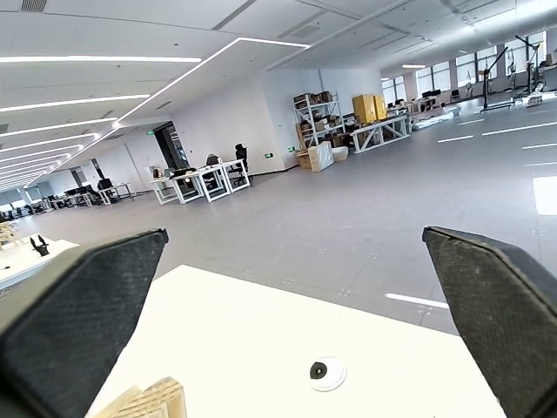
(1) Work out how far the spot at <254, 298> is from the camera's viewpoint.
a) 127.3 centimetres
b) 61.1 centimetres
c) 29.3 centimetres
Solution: b
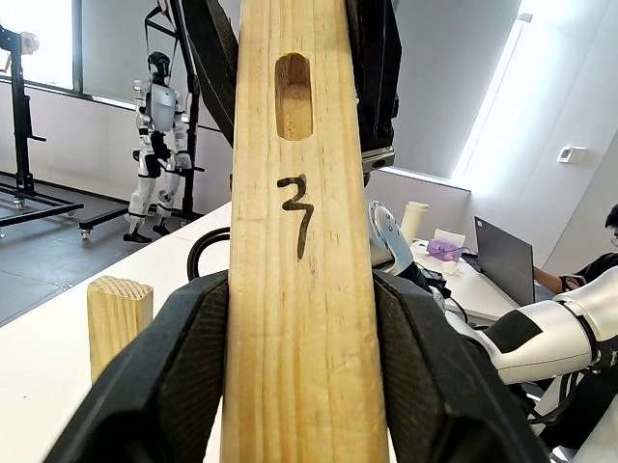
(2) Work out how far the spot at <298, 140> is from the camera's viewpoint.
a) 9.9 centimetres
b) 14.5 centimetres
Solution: a
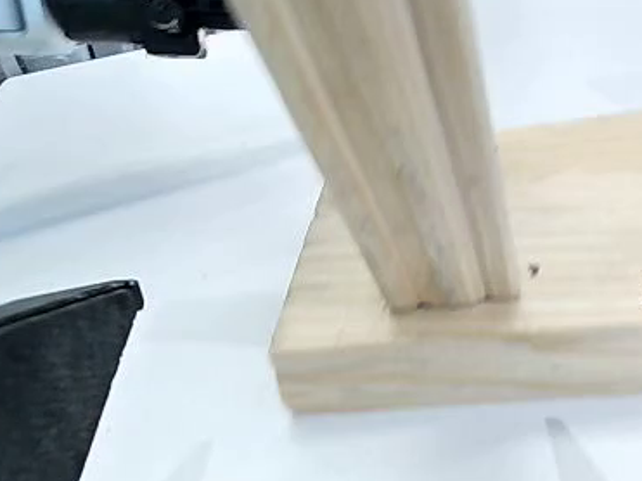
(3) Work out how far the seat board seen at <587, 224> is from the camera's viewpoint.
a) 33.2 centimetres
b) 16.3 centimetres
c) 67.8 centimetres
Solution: b
